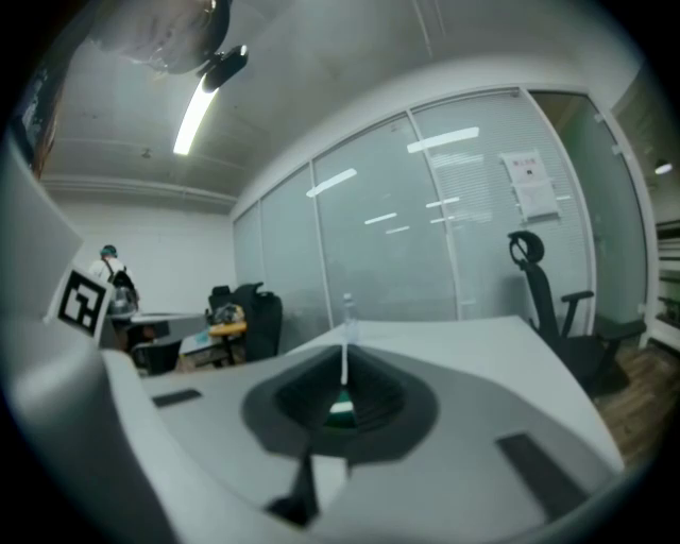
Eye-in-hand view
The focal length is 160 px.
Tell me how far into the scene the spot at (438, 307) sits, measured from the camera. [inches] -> Approx. 39.4 inches.
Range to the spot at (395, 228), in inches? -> Approx. 44.9 inches.
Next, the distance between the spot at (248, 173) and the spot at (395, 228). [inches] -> Approx. 112.2 inches.
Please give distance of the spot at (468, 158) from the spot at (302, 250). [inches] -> Approx. 65.7 inches.
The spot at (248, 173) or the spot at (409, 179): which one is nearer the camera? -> The spot at (409, 179).
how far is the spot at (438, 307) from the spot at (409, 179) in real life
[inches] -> Approx. 37.7 inches.
